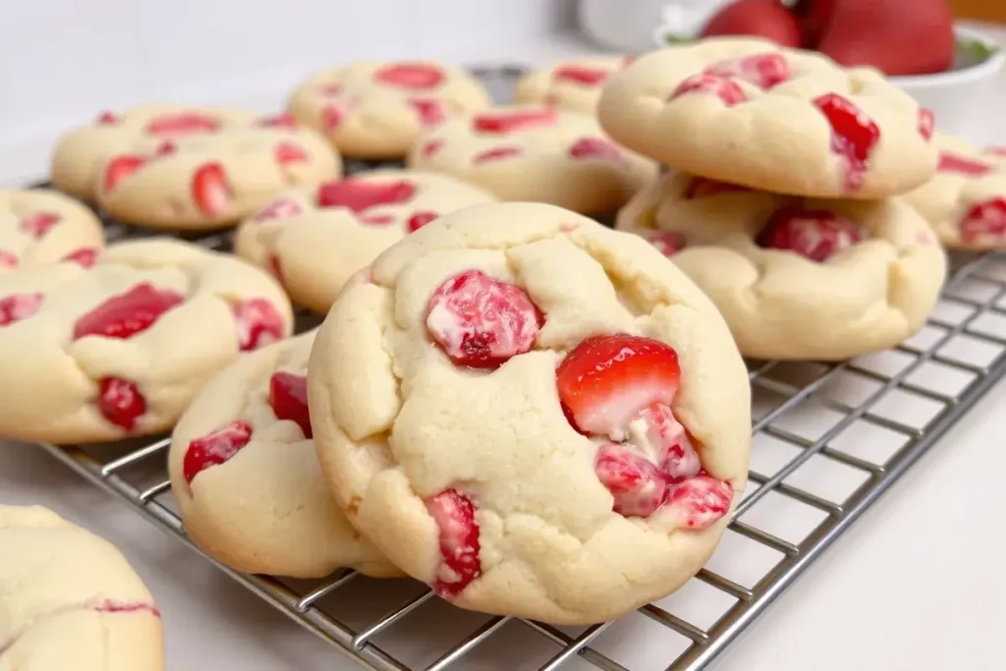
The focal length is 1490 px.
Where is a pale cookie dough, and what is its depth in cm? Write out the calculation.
Pixel: (504, 426)
Opposite edges: (332, 308), (727, 517)
Size in pixels = sqrt((727 - 332)**2 + (517 - 308)**2) = 447 px
Physical size ~ 7.8 cm
Depth = focal length * physical size / size in pixels = 1490 * 7.8 / 447 = 26.0 cm
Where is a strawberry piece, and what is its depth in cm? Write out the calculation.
Pixel: (616, 381)
Opposite edges: (561, 403), (677, 358)
Size in pixels = sqrt((677 - 561)**2 + (403 - 358)**2) = 124 px
Physical size ~ 2.2 cm
Depth = focal length * physical size / size in pixels = 1490 * 2.2 / 124 = 26.4 cm
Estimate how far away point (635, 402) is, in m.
0.26
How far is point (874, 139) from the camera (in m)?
0.32
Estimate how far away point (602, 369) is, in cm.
25.9
